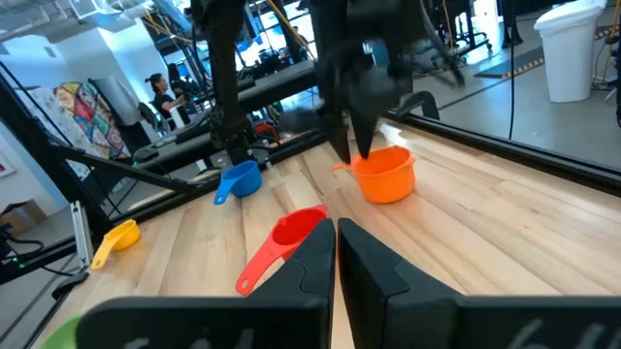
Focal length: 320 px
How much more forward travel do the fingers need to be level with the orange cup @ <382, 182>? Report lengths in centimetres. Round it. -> approx. 30 centimetres
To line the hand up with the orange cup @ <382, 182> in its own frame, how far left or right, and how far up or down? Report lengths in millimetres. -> 90 millimetres right and 102 millimetres down
